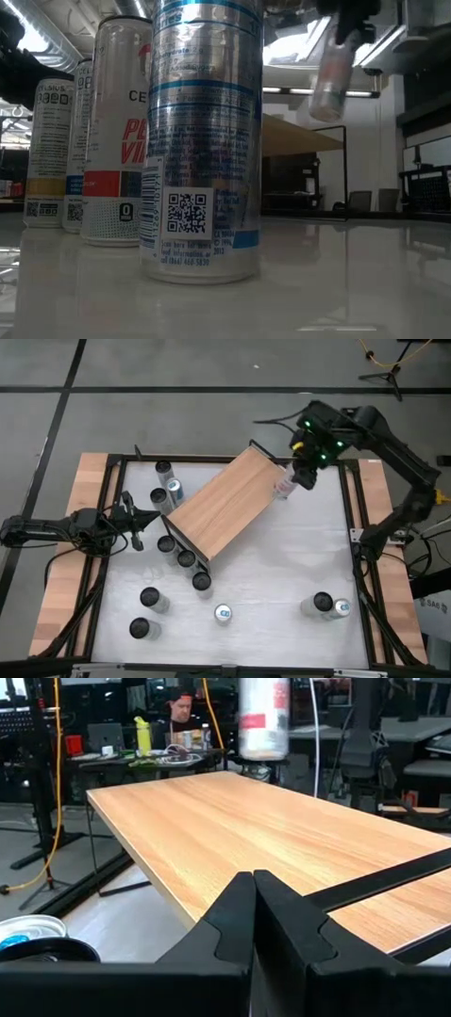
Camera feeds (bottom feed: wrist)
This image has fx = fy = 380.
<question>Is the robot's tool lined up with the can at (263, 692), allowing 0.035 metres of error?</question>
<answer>No</answer>
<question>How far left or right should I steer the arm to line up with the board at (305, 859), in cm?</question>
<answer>4.6 centimetres to the right</answer>
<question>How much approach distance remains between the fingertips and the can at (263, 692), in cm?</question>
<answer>35.6 centimetres</answer>
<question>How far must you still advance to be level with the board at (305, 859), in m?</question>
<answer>0.116 metres</answer>
